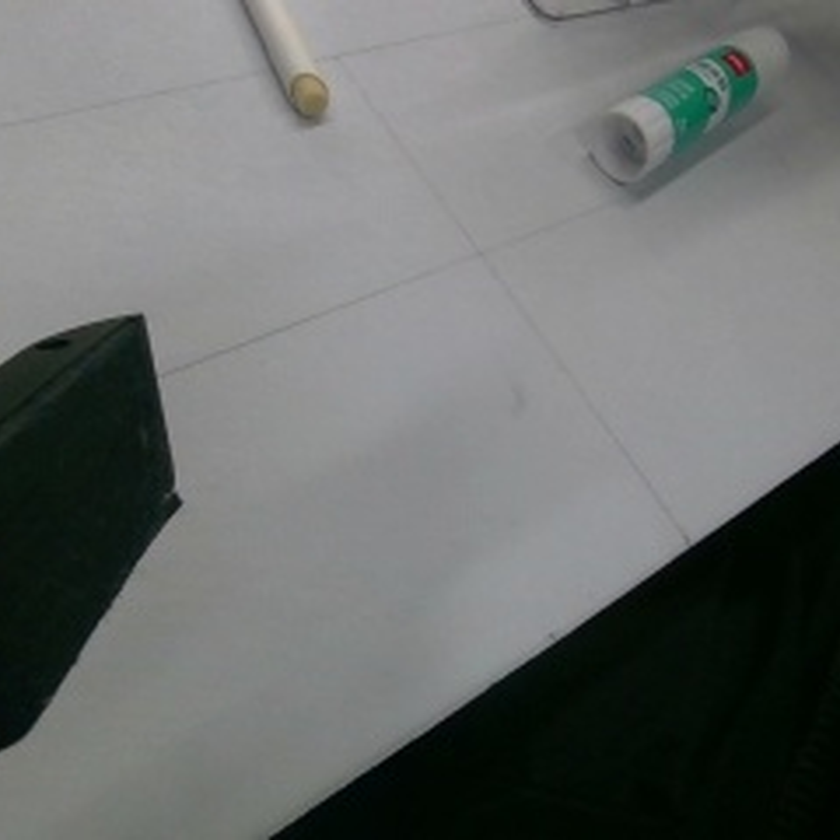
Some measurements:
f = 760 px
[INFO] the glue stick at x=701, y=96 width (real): 0.022 meters
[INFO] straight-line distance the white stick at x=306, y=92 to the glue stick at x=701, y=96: 0.135 meters
